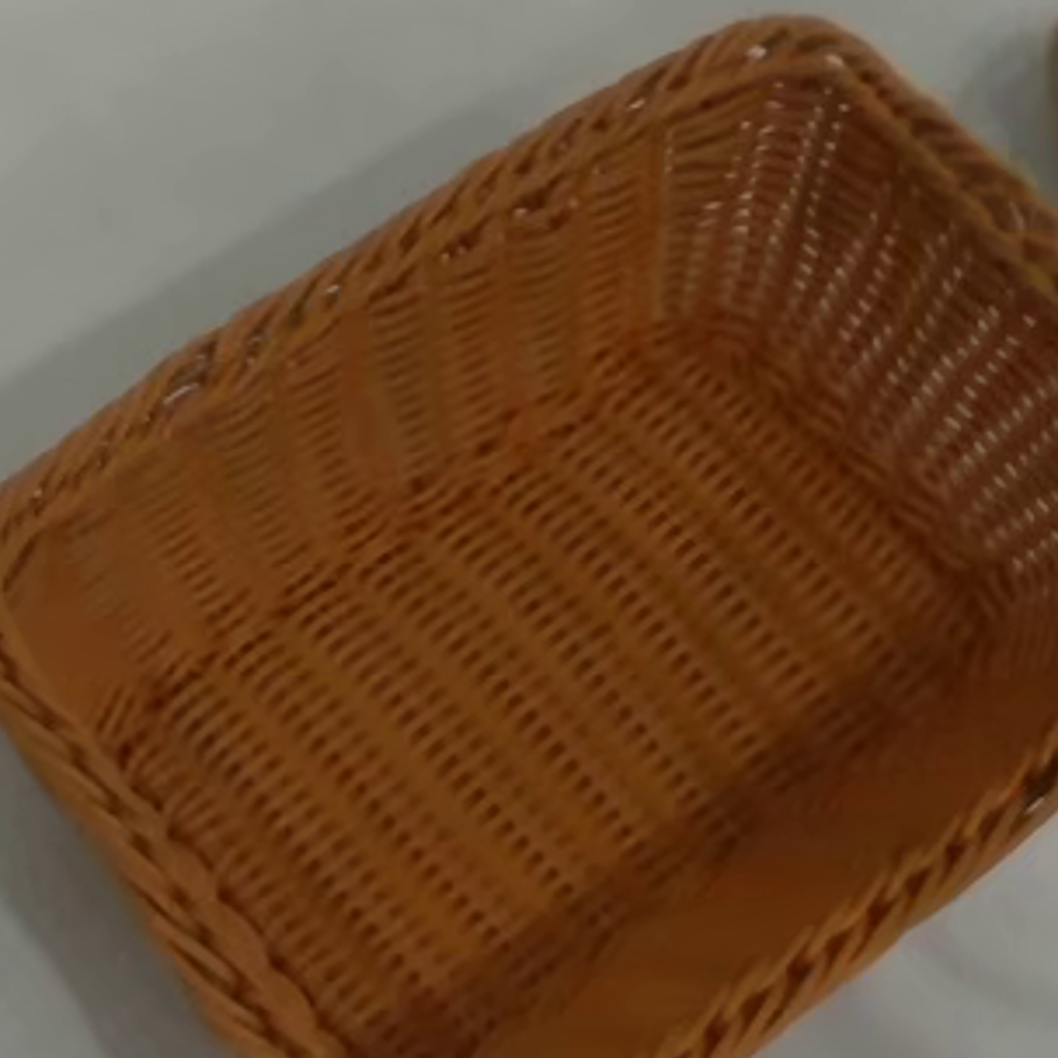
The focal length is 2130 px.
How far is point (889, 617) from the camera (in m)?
0.56
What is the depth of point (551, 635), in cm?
54.6
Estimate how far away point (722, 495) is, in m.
0.57
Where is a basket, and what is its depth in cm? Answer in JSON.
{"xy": [575, 617], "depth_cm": 54.9}
